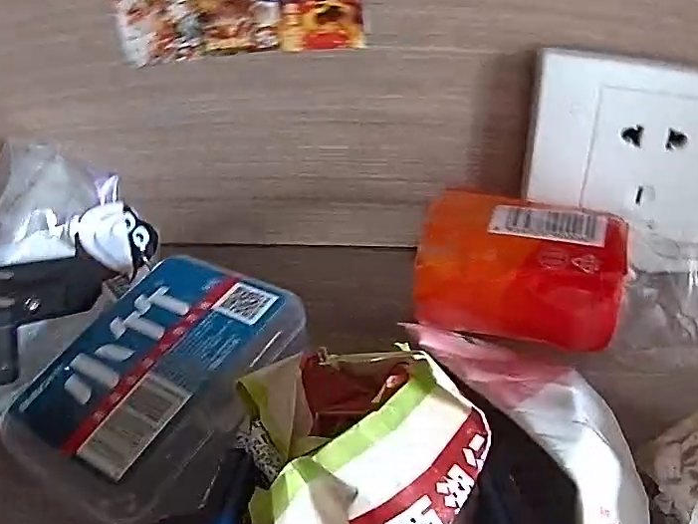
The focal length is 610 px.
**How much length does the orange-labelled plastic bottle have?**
Approx. 0.055 m.

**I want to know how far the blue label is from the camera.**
Approx. 0.167 m.

